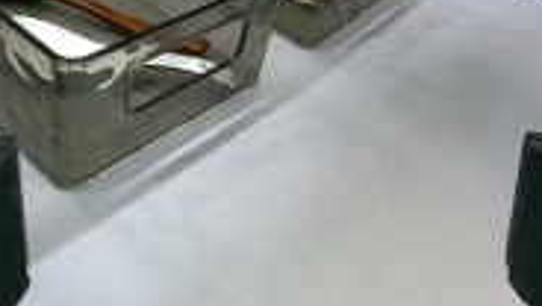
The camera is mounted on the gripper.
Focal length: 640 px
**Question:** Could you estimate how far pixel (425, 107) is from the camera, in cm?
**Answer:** 41 centimetres

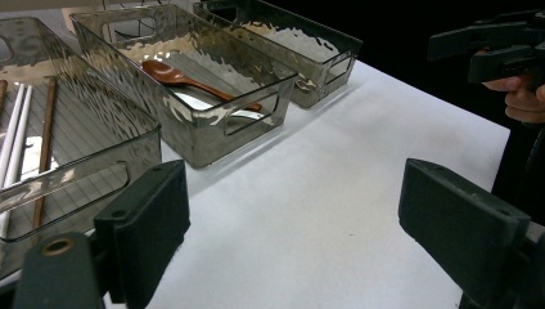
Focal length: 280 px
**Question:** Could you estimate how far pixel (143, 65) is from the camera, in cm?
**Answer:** 39 centimetres

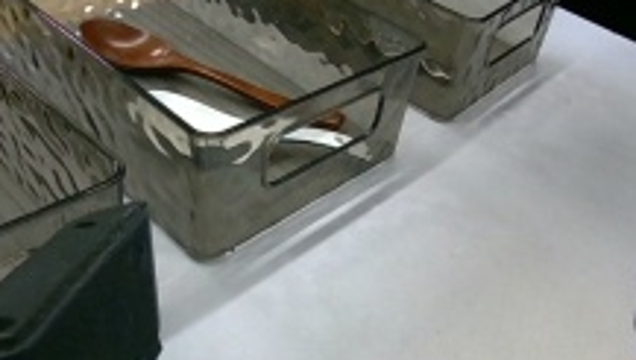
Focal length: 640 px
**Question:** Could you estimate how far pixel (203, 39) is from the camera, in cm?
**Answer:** 47 centimetres

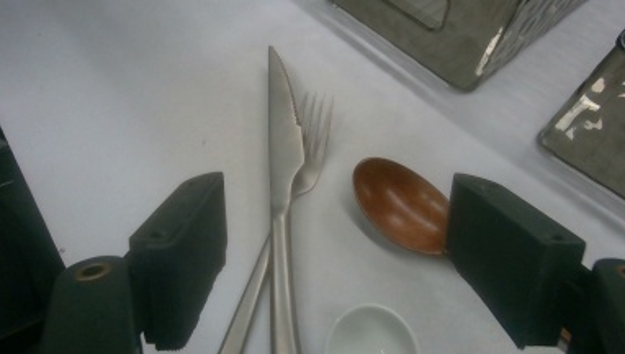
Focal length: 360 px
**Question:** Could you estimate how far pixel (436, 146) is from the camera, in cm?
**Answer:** 23 centimetres

